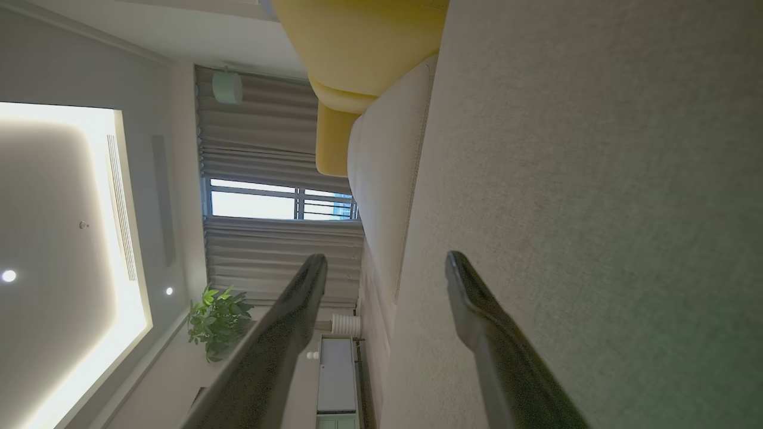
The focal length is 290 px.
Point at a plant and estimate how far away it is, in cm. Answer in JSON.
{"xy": [218, 317], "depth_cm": 317.7}
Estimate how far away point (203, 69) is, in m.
3.129
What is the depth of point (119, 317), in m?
2.669
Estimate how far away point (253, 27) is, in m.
1.625
